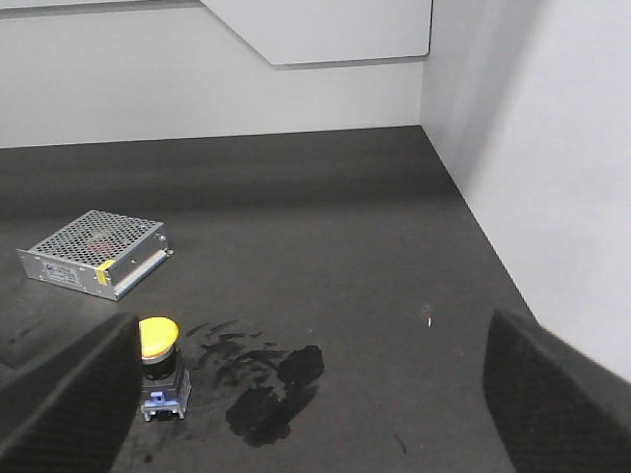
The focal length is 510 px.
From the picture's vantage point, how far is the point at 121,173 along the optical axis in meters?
0.816

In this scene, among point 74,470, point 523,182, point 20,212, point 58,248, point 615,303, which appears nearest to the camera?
point 74,470

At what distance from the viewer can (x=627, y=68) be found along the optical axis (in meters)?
0.320

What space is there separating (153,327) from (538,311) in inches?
13.16

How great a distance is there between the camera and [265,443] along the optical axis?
1.256 ft

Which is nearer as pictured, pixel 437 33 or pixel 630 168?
pixel 630 168

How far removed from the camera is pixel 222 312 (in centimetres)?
51.1

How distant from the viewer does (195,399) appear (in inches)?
16.54

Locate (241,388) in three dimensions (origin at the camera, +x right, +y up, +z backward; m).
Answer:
(-0.061, -0.125, -0.428)

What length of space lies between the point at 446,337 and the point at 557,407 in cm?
38.4

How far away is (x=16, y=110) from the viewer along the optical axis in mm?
910

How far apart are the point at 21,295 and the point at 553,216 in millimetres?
533

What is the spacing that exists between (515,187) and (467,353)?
0.174m

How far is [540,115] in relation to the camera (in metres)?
0.442

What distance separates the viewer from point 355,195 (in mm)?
710

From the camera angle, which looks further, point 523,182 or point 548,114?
point 523,182

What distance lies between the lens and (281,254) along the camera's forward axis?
1.945ft

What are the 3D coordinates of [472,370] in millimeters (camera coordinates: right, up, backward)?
(129, -111, -428)

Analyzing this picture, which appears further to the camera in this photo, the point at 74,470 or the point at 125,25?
the point at 125,25

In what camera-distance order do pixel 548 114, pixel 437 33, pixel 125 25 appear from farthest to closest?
pixel 125 25 > pixel 437 33 > pixel 548 114

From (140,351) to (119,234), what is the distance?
1.614ft

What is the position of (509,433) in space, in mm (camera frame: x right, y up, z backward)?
(41, -41, -110)

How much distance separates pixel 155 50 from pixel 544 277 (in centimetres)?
70.7
